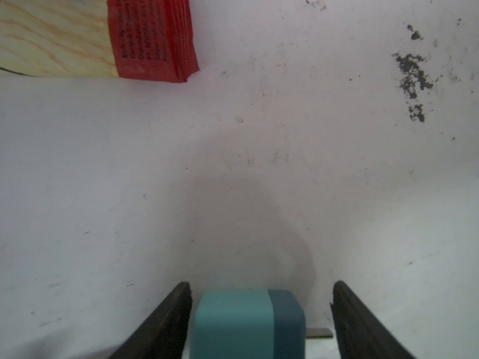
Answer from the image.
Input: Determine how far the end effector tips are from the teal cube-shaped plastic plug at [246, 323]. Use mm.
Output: 18 mm
